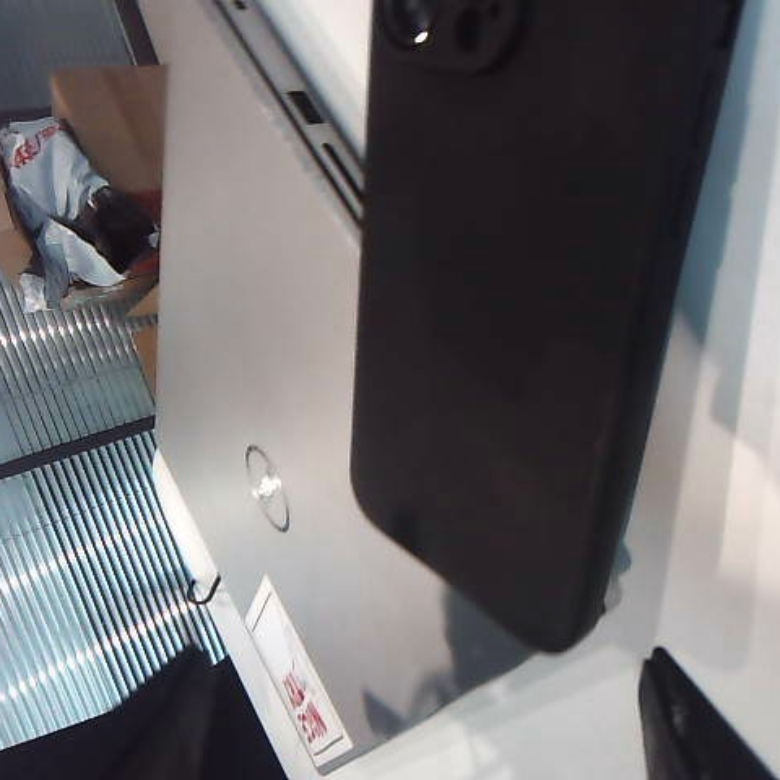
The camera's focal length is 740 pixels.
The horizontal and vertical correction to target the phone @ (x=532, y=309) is 1.4 cm right and 1.8 cm up.
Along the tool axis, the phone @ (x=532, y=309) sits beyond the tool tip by 7.2 cm.
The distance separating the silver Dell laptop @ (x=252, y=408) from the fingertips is 23.0 cm.
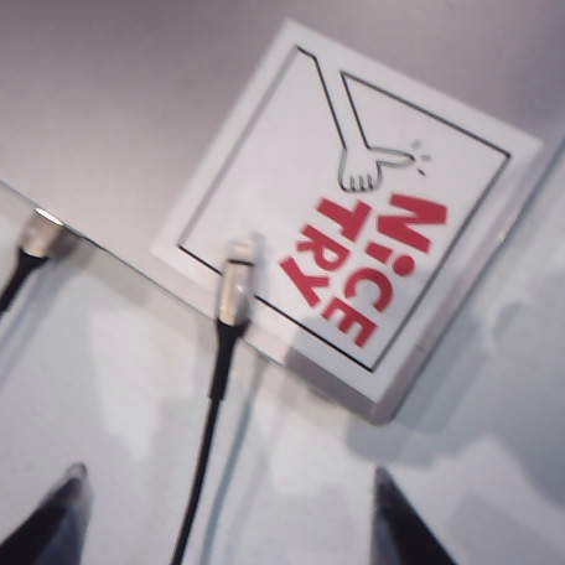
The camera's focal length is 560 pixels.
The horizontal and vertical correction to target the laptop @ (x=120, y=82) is 4.8 cm left and 4.0 cm up.
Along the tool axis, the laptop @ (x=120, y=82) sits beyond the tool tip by 14.2 cm.
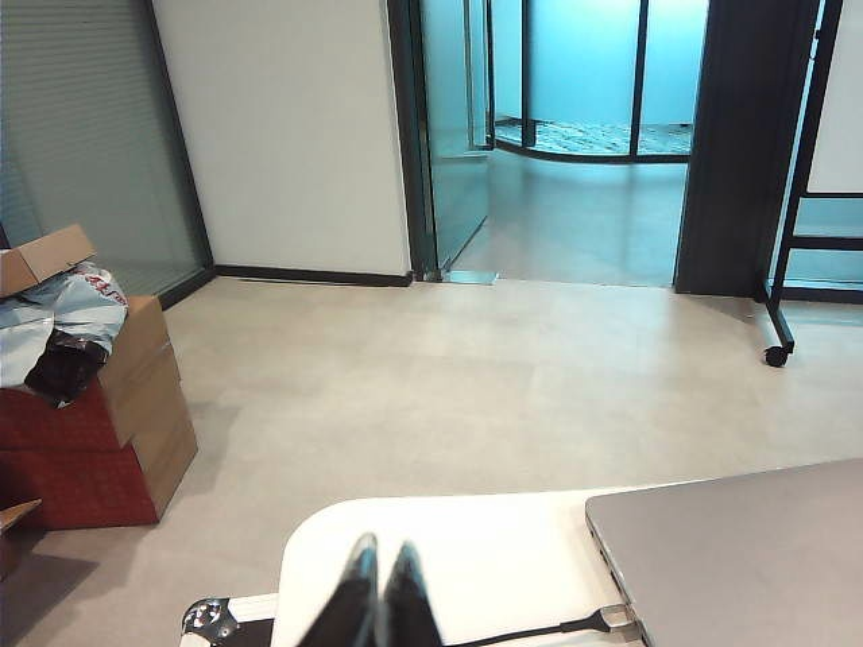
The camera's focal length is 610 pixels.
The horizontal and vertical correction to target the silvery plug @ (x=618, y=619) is 10.5 cm right and 22.9 cm down.
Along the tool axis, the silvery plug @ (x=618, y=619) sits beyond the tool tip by 15.6 cm.
